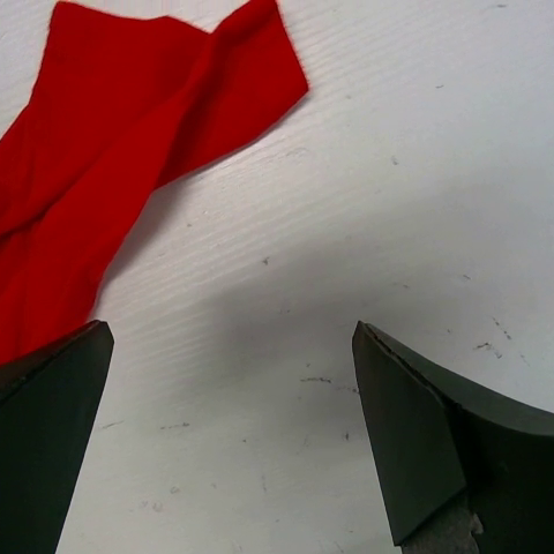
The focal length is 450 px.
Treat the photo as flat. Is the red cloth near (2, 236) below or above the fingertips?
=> above
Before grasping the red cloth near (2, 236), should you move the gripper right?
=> no
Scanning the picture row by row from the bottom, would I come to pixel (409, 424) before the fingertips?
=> yes
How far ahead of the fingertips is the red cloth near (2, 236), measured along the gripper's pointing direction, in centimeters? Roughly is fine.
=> 7 cm
